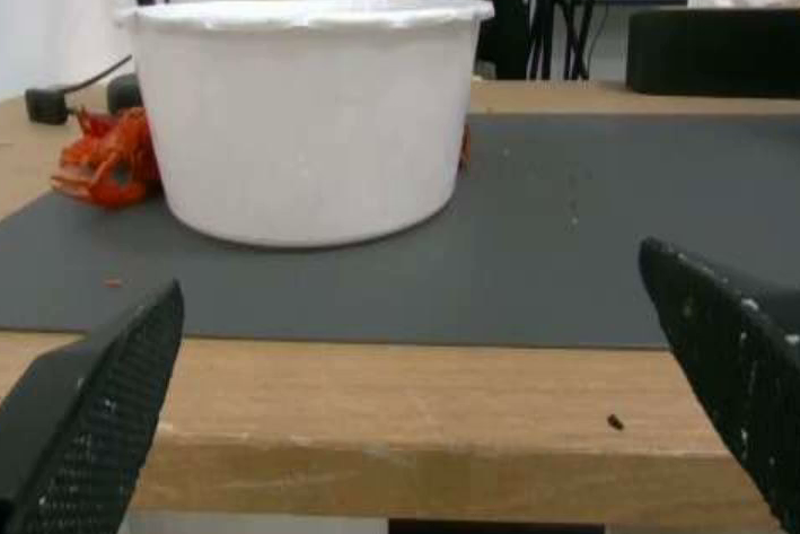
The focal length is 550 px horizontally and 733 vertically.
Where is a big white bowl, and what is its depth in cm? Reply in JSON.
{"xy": [306, 117], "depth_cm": 26.0}
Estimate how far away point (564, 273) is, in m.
0.264
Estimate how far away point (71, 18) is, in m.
0.787
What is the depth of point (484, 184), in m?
0.381
